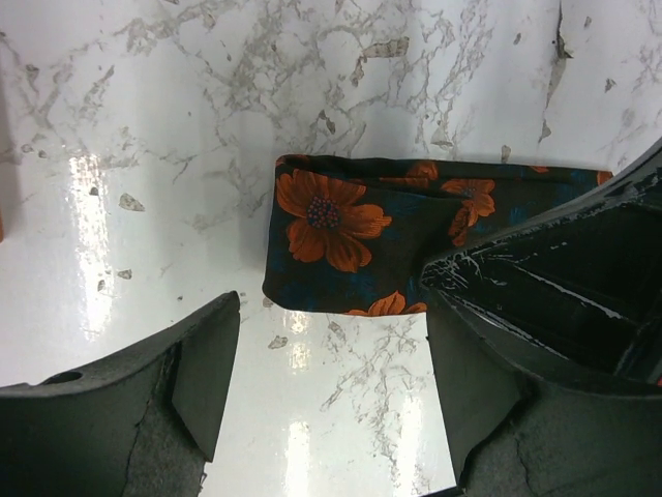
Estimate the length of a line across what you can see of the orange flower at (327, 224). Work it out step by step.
True size ≈ 3.5 cm
Edge pixels: (318, 259), (339, 180)
Size in pixels = √((339 − 318)² + (259 − 180)²) = 82 px
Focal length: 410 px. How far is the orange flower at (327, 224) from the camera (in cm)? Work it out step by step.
Depth = focal length × true size / size in pixels = 410 × 3.5 / 82 = 17.5 cm
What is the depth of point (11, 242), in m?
0.170
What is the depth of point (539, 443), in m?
0.066
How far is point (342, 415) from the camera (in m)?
0.255
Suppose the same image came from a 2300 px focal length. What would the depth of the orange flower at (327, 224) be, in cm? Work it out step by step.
Depth = focal length × true size / size in pixels = 2300 × 3.5 / 82 = 98.2 cm
